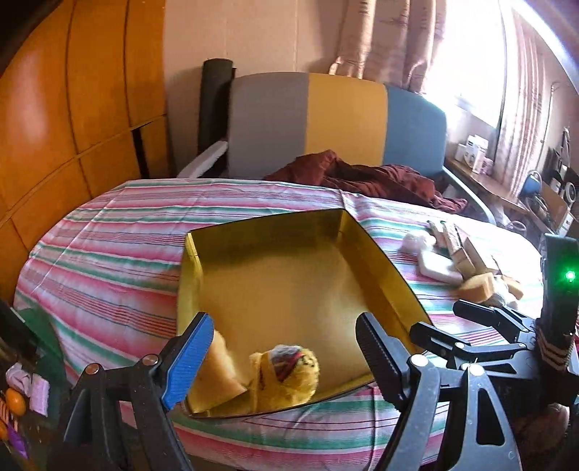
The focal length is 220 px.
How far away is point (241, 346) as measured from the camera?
0.245m

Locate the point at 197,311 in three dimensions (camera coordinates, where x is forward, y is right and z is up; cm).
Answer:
(27.7, -11.7, -7.7)

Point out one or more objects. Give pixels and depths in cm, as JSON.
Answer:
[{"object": "shiny gold rectangular tin tray", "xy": [383, 261], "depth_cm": 29.3}, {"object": "yellow plush toy", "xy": [289, 377], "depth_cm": 16.8}, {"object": "tan sponge block", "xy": [222, 366], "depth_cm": 17.5}]

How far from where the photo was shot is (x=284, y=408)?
0.149 metres

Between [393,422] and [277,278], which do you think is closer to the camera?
[393,422]

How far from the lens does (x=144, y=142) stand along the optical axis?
0.903 m

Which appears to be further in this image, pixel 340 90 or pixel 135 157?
pixel 135 157

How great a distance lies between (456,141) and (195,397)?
174.6 centimetres

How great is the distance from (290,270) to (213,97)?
104.4 cm

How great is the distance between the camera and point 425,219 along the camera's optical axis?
1.564 feet

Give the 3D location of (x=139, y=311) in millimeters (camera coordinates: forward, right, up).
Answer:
(269, -213, -84)

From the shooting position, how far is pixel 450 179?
846mm

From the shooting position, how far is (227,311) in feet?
0.923

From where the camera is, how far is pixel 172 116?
3.564 ft

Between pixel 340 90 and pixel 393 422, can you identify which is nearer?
pixel 393 422

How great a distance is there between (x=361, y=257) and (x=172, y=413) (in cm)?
34.4

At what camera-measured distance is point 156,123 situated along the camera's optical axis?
0.971m

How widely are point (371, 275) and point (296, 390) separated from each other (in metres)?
0.219
